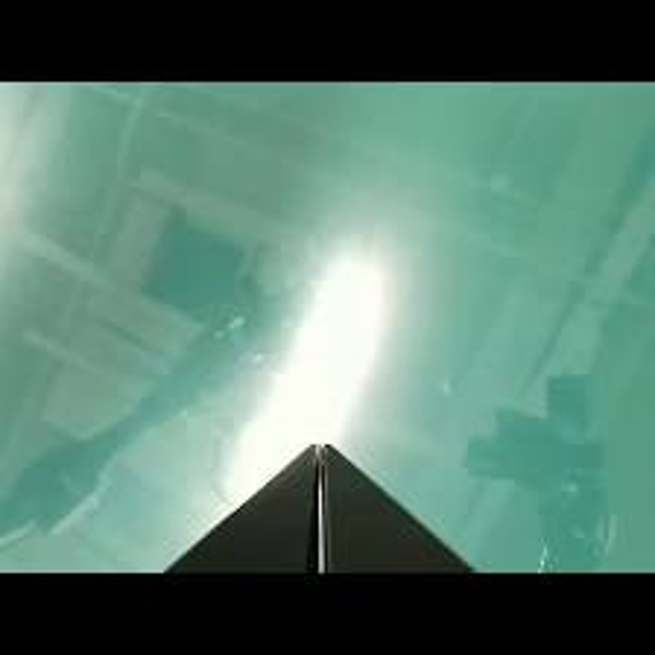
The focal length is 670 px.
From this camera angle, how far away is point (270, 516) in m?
0.12

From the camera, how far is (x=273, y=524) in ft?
0.39

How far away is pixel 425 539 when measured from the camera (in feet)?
0.38

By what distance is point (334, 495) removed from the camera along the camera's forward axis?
13.5 cm

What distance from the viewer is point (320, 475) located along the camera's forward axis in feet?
0.48

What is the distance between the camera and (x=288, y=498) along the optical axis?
0.432 ft
